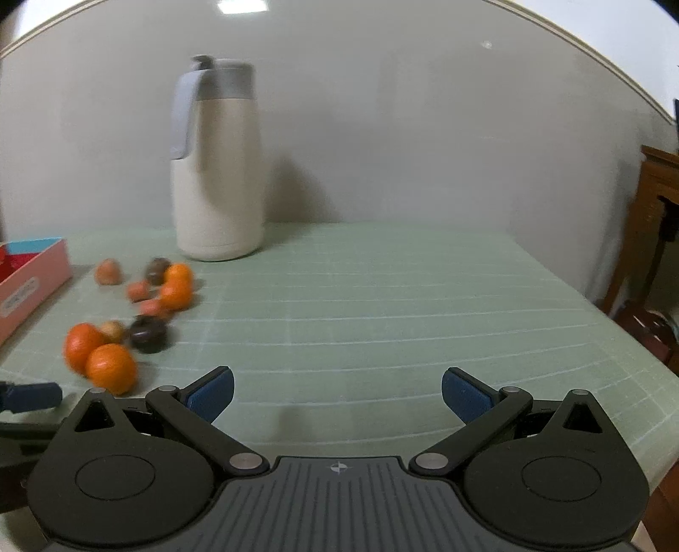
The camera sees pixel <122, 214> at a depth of 522 millimeters.
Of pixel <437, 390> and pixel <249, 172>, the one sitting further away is pixel <249, 172>.
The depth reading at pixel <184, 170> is 329 millimeters.
